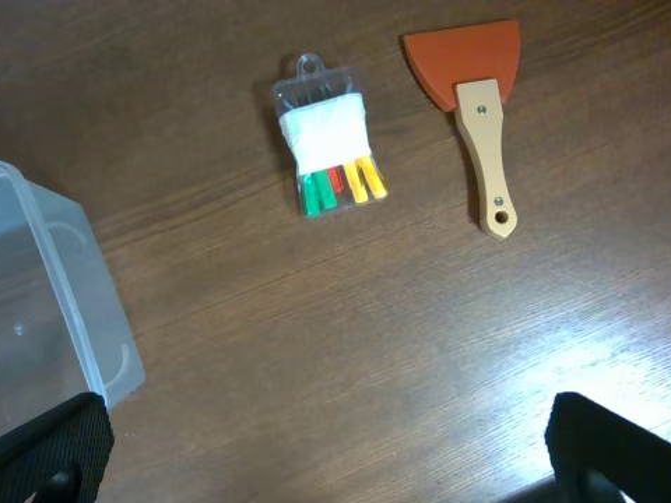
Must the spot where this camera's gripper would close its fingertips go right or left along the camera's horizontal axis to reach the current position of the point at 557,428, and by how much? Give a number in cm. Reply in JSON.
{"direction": "right", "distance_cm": 4.8}

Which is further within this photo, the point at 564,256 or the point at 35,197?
the point at 564,256

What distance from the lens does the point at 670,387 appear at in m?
0.380

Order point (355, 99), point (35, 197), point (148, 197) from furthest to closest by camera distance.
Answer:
point (148, 197)
point (355, 99)
point (35, 197)

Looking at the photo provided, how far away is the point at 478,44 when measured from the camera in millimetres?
387

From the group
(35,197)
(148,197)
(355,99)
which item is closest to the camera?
(35,197)

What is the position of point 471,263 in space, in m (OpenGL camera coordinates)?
(0.113, -0.010, -0.382)

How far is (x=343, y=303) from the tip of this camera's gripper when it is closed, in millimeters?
283

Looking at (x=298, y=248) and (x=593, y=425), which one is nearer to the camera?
(x=593, y=425)

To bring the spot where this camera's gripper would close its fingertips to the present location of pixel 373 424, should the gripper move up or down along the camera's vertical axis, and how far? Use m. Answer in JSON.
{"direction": "down", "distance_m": 0.107}

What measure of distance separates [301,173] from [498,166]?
16.0cm

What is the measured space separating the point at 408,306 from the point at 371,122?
159mm

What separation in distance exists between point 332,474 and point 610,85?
0.404 metres

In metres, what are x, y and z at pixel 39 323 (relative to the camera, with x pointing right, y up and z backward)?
(-0.248, -0.060, -0.370)

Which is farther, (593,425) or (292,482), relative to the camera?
(292,482)

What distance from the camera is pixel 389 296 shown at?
0.379 metres

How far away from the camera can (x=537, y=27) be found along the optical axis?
0.397 meters

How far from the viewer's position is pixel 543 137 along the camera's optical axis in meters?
0.390

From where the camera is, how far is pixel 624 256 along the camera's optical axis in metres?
0.386

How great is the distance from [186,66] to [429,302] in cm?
29.0

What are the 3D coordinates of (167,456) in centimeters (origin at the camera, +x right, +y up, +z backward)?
(-13.8, -16.8, -36.6)

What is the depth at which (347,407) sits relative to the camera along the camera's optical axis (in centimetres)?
37.2

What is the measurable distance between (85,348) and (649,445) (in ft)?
0.946

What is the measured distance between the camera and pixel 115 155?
0.380 m

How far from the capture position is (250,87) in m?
0.387

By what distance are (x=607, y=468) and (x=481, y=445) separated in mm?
330

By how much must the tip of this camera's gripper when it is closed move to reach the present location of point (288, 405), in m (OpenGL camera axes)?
(-0.035, -0.092, -0.276)
